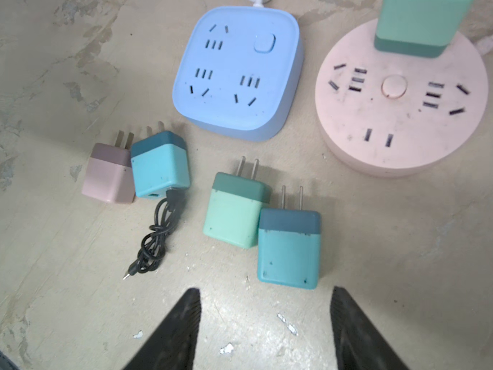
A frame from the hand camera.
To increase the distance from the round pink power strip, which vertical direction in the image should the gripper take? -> down
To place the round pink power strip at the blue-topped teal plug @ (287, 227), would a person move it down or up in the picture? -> down
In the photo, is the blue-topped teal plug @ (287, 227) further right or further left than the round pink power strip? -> left
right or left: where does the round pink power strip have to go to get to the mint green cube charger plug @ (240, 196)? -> left
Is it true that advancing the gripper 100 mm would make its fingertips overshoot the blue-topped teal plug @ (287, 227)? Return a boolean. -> true
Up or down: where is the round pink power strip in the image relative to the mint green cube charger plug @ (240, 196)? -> up
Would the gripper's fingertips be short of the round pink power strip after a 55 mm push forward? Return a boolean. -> true
